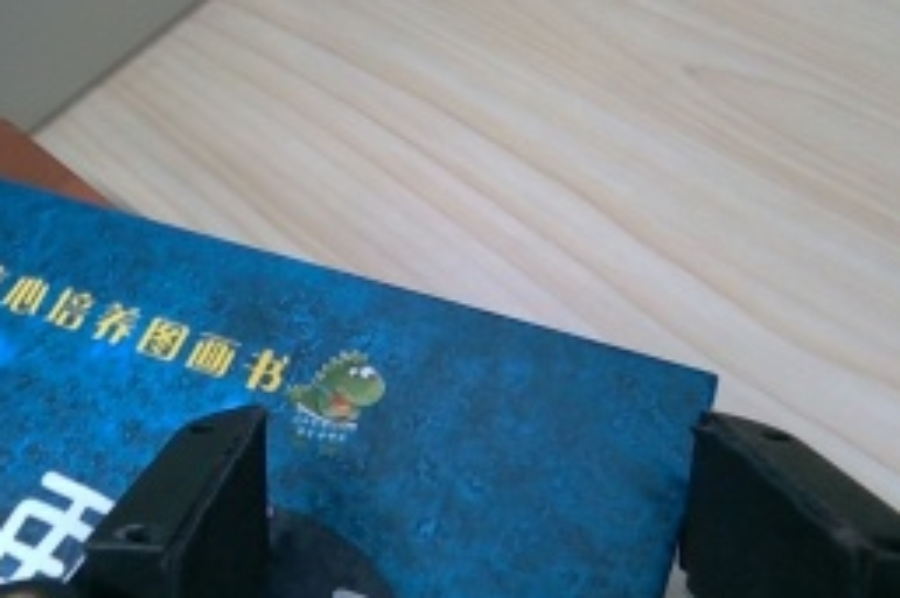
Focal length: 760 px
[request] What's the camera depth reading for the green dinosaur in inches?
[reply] approximately 4.1 inches
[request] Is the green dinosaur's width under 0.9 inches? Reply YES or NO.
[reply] YES
